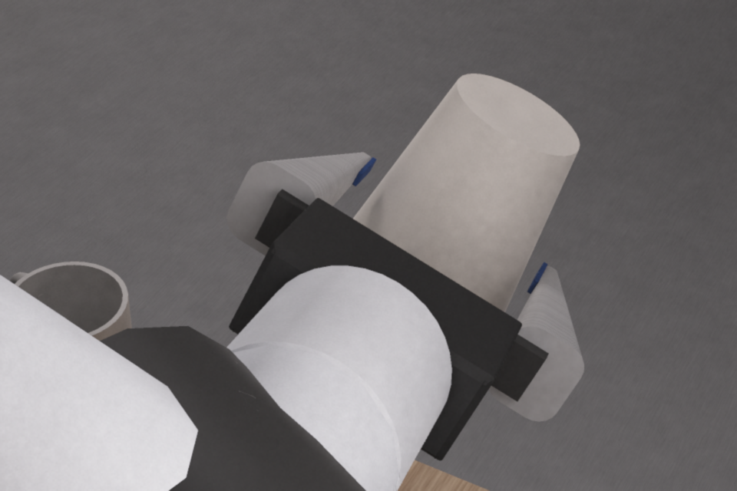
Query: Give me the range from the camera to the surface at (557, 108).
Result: roughly 275cm
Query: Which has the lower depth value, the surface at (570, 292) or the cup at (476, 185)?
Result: the cup at (476, 185)
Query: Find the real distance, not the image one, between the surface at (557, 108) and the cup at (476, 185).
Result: roughly 216cm
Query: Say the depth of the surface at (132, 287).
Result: roughly 232cm
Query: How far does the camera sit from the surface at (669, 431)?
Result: roughly 209cm
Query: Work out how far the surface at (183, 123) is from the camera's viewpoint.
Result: roughly 269cm
